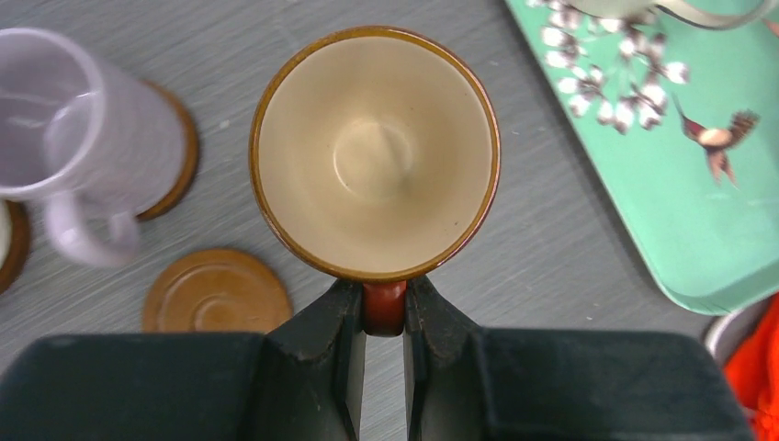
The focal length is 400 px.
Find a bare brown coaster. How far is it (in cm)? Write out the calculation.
Position in the image: (217, 293)
Endpoints: (150, 289), (286, 289)
Apparent span = 286 - 150 = 136 px
True span ≈ 9.9 cm
Depth = focal length · true span / apparent span = 400 · 9.9 / 136 = 29.1 cm
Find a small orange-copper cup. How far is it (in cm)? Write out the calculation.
Position in the image: (375, 152)
Endpoints: (317, 269), (431, 41)
Apparent span = √((431 - 317)² + (269 - 41)²) = 255 px
True span ≈ 6.3 cm
Depth = focal length · true span / apparent span = 400 · 6.3 / 255 = 9.9 cm
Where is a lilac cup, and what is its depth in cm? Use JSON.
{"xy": [63, 138], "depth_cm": 27.1}
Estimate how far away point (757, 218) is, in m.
0.301
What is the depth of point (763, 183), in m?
0.303
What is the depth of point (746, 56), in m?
0.308
